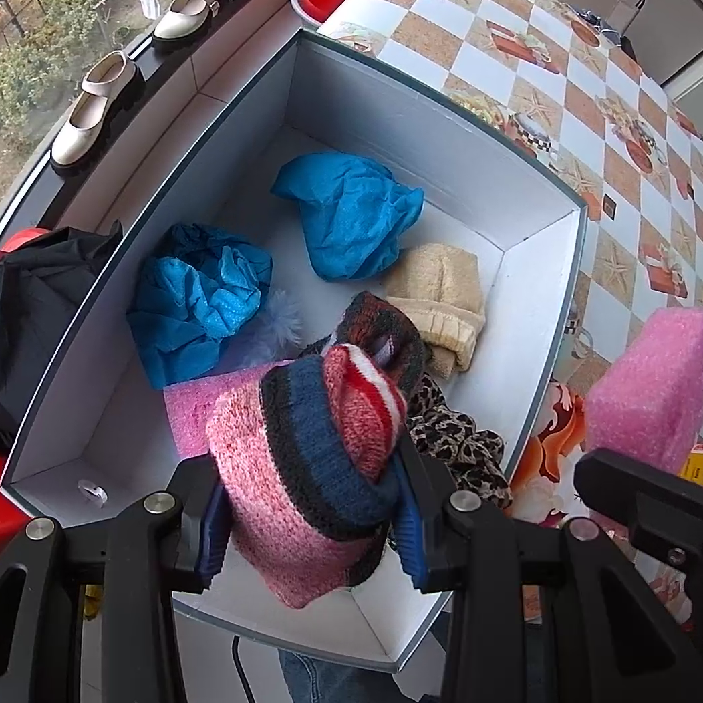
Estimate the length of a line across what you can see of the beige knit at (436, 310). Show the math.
Actual size: about 8.4 cm
Edges: (425, 244), (448, 373)
Size in the image = sqrt((448 - 425)^2 + (373 - 244)^2) = 131 px
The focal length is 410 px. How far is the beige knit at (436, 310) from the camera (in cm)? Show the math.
Distance = focal length * actual size / size in the image = 410 * 8.4 / 131 = 26.3 cm
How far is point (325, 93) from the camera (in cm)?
23.6
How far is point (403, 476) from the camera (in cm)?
8.8
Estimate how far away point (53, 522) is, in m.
0.066
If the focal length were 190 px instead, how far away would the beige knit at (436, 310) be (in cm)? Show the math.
Distance = focal length * actual size / size in the image = 190 * 8.4 / 131 = 12.2 cm
